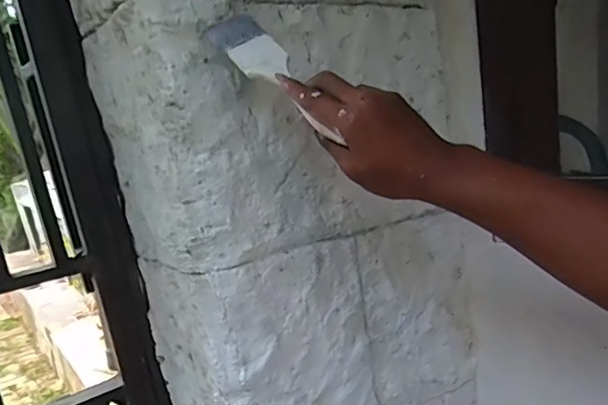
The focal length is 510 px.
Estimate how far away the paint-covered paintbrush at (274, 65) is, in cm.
49.5
